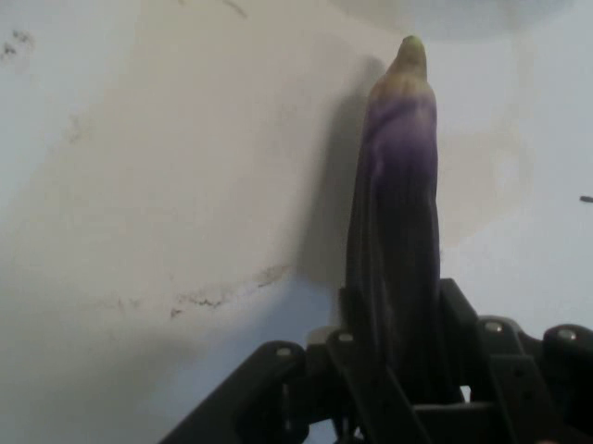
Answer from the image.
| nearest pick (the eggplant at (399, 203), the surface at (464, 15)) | eggplant at (399, 203) |
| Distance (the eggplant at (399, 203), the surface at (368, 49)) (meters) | 0.11 |
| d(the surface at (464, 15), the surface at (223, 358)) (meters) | 0.20 |
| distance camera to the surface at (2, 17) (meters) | 0.22 |
